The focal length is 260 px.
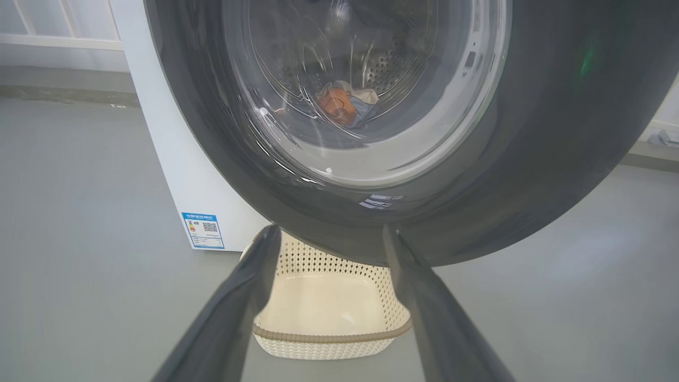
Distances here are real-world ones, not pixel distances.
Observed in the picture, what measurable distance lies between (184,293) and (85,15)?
107.9 cm

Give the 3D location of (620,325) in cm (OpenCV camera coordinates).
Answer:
(62.9, 31.7, 53.6)

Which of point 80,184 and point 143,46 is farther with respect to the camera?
point 80,184

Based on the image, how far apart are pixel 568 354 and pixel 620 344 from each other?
0.495ft

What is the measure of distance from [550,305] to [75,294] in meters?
0.970

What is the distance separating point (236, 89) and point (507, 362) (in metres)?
0.638

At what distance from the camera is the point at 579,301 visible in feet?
1.897

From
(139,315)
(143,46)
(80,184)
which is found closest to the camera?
(143,46)

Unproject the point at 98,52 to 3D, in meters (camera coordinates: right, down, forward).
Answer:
(-0.954, -0.522, 0.961)

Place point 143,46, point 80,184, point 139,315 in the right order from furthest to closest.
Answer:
point 80,184
point 139,315
point 143,46

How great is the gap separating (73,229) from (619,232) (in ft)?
5.081

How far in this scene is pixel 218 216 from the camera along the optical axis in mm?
479

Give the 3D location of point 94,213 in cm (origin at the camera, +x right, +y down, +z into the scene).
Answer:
(-59.0, 7.0, 59.2)

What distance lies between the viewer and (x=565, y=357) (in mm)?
468

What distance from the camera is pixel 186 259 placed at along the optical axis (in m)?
0.539

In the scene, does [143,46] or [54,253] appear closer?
[143,46]

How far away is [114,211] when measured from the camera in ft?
1.991

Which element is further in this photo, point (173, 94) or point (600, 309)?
point (600, 309)

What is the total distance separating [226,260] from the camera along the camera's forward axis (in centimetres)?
54.9

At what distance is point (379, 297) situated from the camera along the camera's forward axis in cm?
52.5

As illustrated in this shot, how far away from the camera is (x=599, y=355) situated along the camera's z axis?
0.475 metres

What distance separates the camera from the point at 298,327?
466 mm

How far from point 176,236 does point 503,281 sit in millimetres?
763
